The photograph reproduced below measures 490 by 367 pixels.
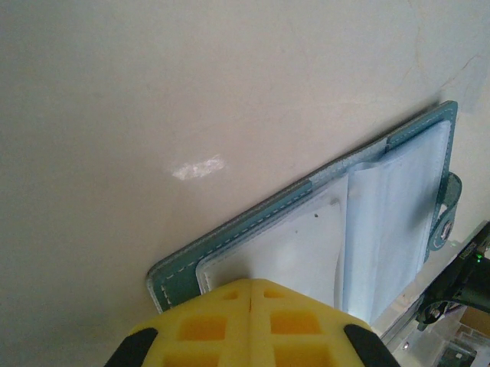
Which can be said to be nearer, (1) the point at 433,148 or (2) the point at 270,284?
(2) the point at 270,284

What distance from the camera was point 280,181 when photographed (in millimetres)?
92

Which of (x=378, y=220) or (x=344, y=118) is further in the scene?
(x=378, y=220)

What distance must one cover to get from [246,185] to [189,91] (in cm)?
3.1

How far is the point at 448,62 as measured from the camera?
0.446 feet

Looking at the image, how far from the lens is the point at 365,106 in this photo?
0.348 ft

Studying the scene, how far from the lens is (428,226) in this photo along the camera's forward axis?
7.71 inches

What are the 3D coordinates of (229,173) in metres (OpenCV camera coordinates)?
(-0.004, -0.003, 0.078)

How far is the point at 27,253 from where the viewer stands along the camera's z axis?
0.054m

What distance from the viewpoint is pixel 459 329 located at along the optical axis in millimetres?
658

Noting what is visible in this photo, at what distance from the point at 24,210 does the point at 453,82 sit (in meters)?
0.180

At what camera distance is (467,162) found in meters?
0.223

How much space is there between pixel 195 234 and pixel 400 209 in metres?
0.119

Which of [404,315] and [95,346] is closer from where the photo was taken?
[95,346]

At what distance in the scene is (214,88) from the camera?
66 millimetres

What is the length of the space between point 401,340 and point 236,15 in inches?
15.19

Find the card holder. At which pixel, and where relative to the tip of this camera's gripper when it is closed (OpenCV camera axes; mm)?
[329,237], offset (31, -14, 24)

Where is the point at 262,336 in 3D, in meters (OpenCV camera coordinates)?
(0.003, 0.031, 0.061)
